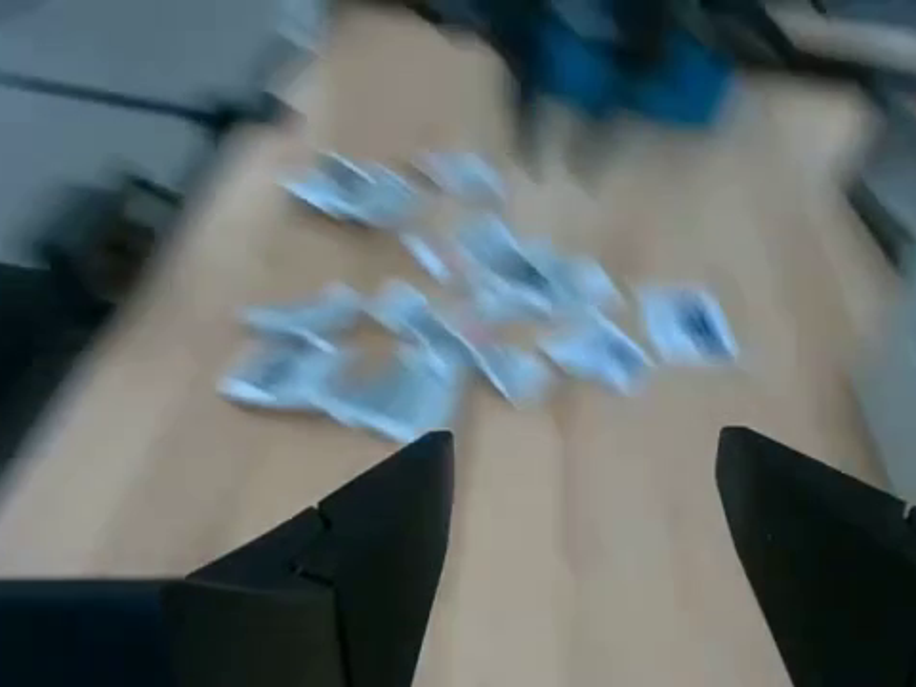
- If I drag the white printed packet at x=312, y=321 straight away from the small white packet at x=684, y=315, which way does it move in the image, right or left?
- left
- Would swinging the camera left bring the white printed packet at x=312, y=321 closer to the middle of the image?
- yes
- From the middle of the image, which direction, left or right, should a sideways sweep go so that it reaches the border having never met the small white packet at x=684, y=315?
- left
